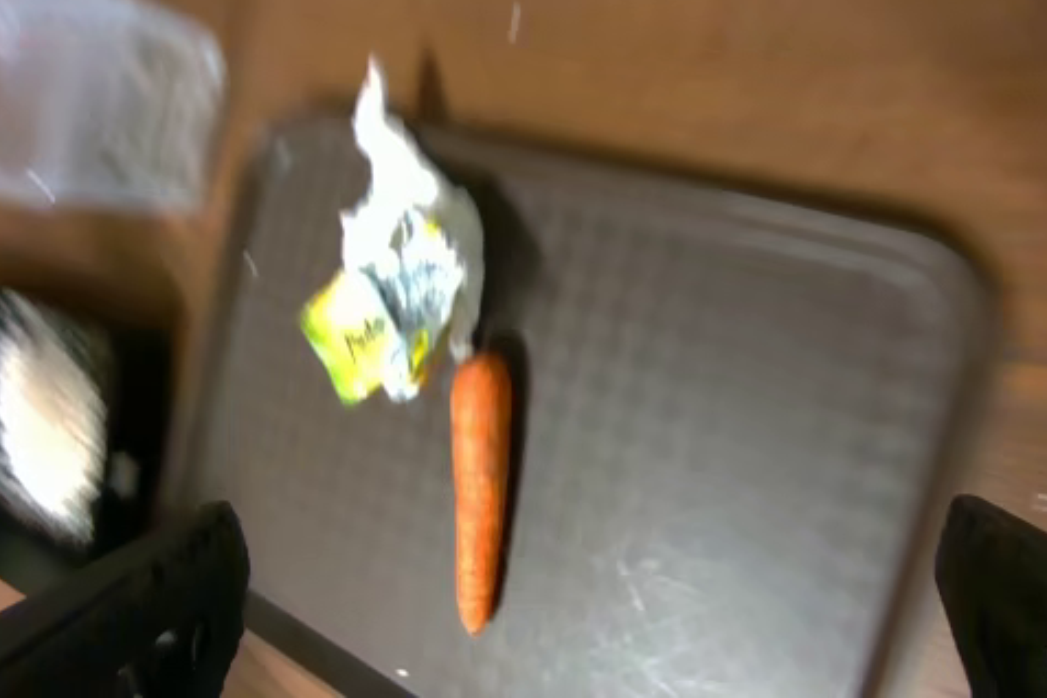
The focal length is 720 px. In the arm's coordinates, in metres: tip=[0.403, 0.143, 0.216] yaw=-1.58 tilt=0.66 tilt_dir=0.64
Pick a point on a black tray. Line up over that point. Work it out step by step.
Black tray: at (740, 334)
Spot straight below the gripper: (804, 427)
Gap right in the image: about -0.025 m
Gap up in the image: about 0.039 m
Image right, in the arm's axes = (cos(yaw), sin(yaw)) = (cos(-1.58), sin(-1.58)) = (-0.009, -1.000)
Image up, in the arm's axes = (-sin(yaw), cos(yaw)) = (1.000, -0.009)
Move = gap right * image right + gap up * image up = -0.025 * (-0.009, -1.000) + 0.039 * (1.000, -0.009) = (0.039, 0.025) m
Goal = tip + move = (0.403, 0.143) + (0.039, 0.025) = (0.442, 0.168) m
Distance to move = sqrt(0.039^2 + 0.025^2) = 0.046 m
Lined up to begin with (within 0.02 m)? 0.046 >= 0.02, so no
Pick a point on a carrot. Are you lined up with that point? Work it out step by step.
Carrot: at (481, 393)
Spot straight below the gripper: (804, 427)
Gap right in the image: about -0.140 m
Gap up in the image: about 0.012 m
Image right, in the arm's axes = (cos(yaw), sin(yaw)) = (cos(-1.58), sin(-1.58)) = (-0.009, -1.000)
Image up, in the arm's axes = (-sin(yaw), cos(yaw)) = (1.000, -0.009)
Move = gap right * image right + gap up * image up = -0.140 * (-0.009, -1.000) + 0.012 * (1.000, -0.009) = (0.013, 0.140) m
Goal = tip + move = (0.403, 0.143) + (0.013, 0.140) = (0.416, 0.283) m
Distance to move = sqrt(0.013^2 + 0.140^2) = 0.141 m
Lined up (within 0.02 m)? 0.141 >= 0.02, so no
